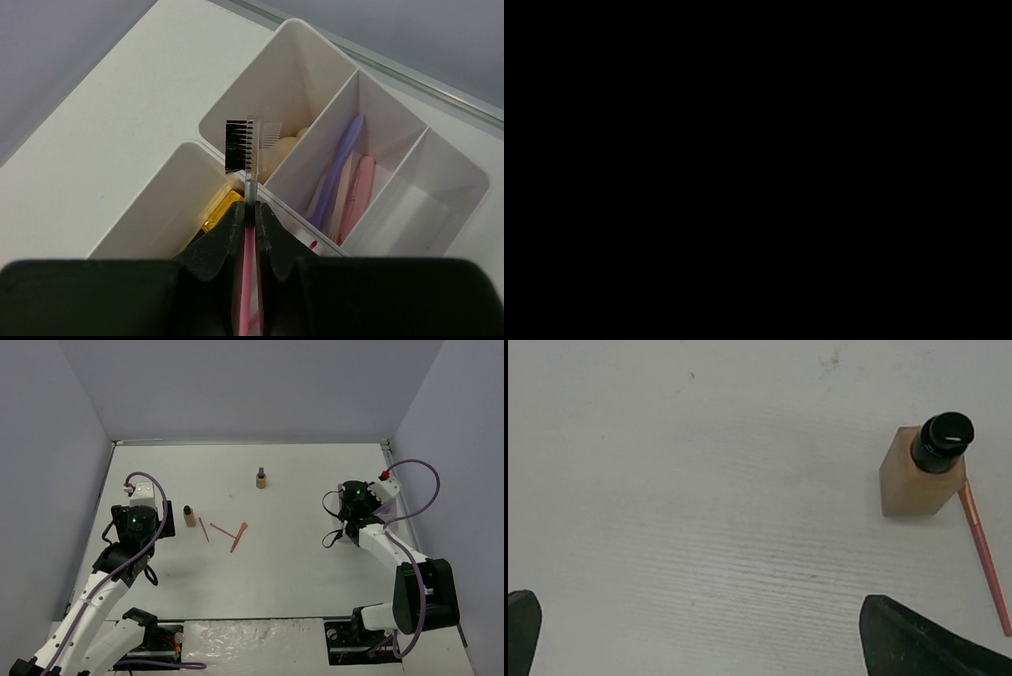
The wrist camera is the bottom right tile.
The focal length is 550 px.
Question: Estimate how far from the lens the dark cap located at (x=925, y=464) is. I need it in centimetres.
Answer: The depth is 25.9 centimetres.

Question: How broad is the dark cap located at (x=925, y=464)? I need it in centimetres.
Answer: It measures about 2.2 centimetres.

